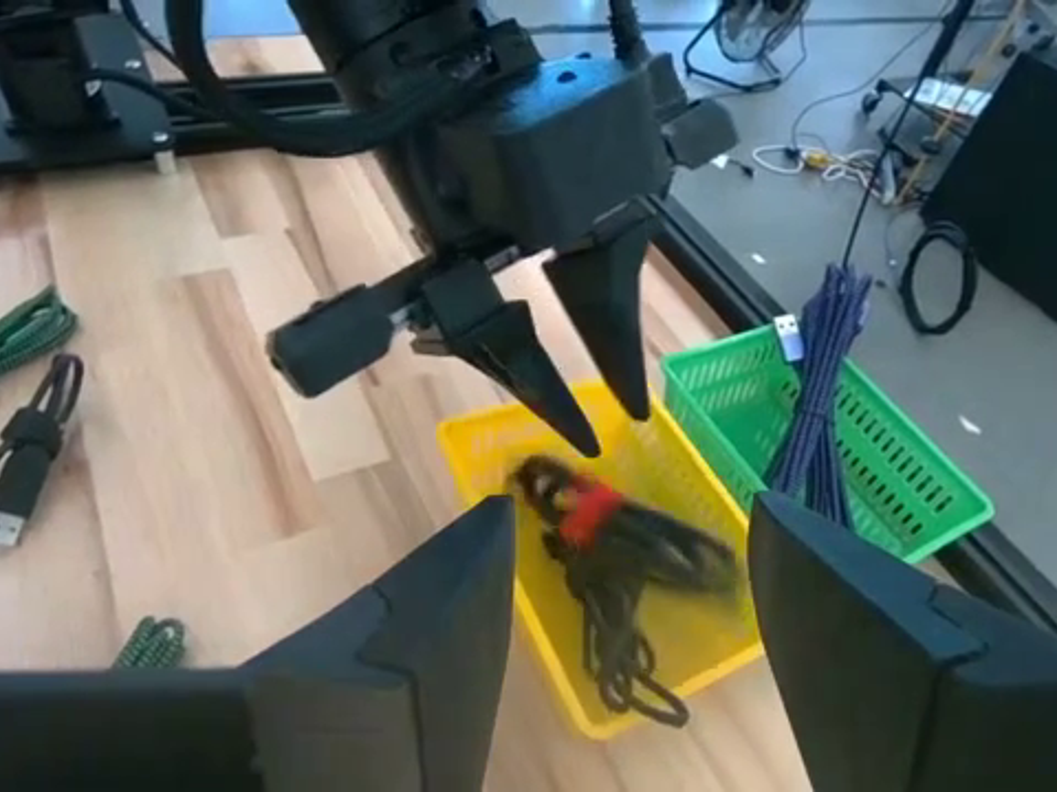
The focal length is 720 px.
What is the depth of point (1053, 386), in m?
1.911
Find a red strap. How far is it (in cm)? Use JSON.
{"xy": [600, 498], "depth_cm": 32.2}
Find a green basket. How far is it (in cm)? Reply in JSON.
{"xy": [732, 381], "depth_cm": 42.6}
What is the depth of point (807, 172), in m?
2.461
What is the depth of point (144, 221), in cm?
46.1
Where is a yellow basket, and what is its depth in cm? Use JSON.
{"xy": [701, 630], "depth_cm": 33.5}
